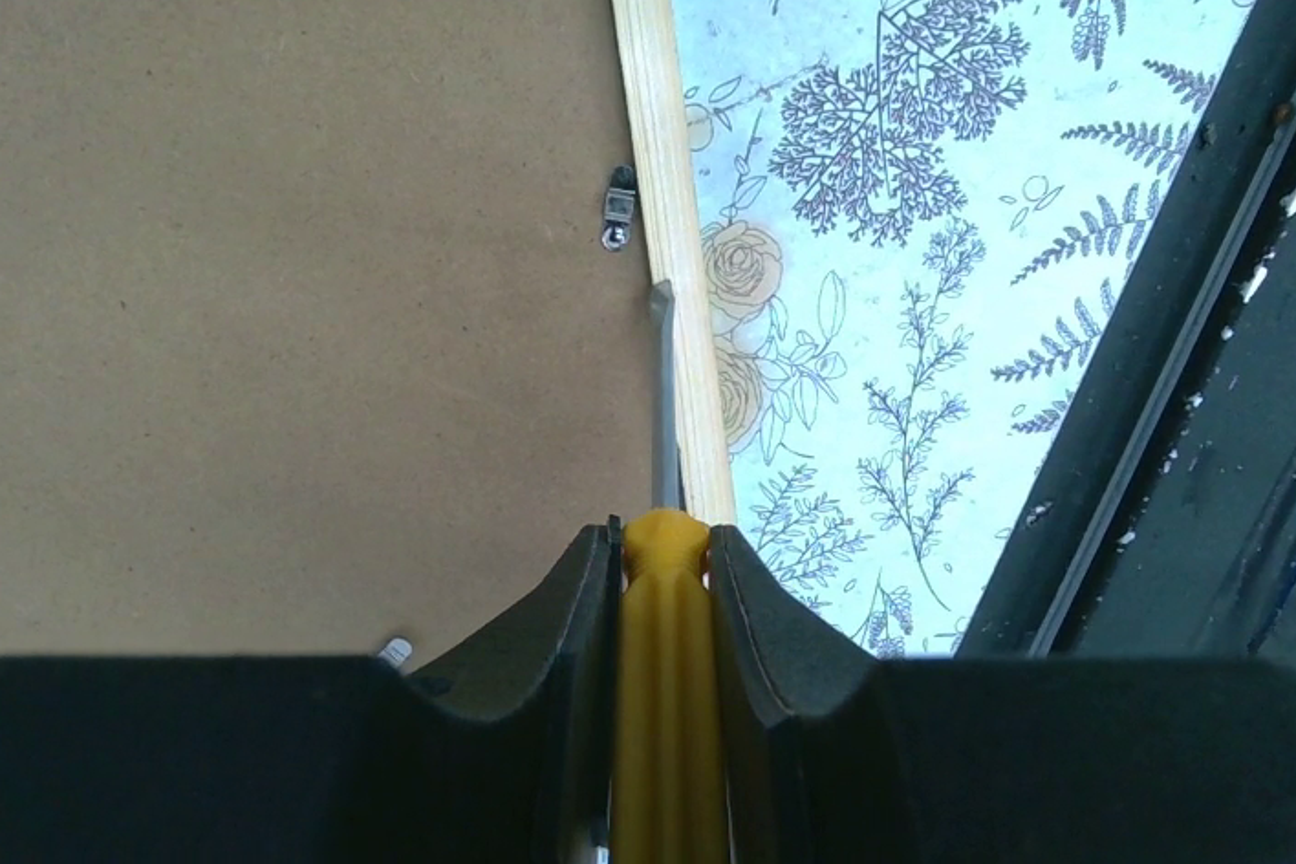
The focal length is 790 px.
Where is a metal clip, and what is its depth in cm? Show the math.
Location: (625, 178)
Edge pixels: (613, 252), (625, 165)
Size in the image = sqrt((625 - 613)^2 + (252 - 165)^2) = 88 px
Physical size: about 2.4 cm
Distance = focal length * physical size / size in the image = 790 * 2.4 / 88 = 21.5 cm
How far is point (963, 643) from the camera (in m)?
0.28
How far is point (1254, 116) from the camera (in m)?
0.23
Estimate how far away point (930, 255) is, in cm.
23.7
